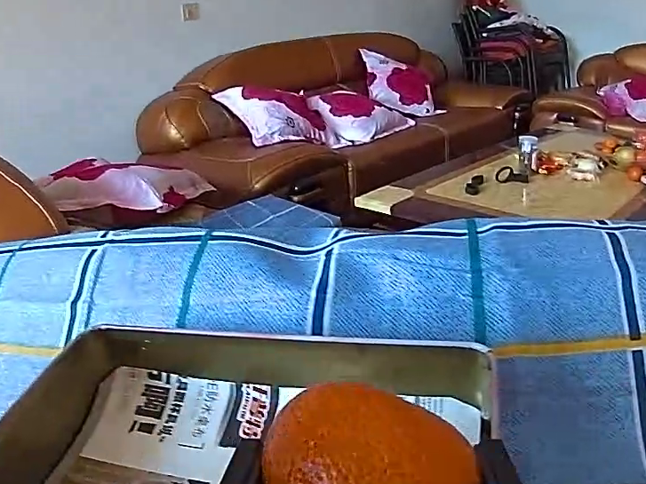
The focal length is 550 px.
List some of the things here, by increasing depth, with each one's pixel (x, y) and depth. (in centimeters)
floral pillow: [96, 192]; 131.7 cm
floral pillow: [270, 116]; 211.6 cm
brown leather sofa: [184, 126]; 219.1 cm
floral pillow: [355, 118]; 237.5 cm
floral pillow: [402, 87]; 283.8 cm

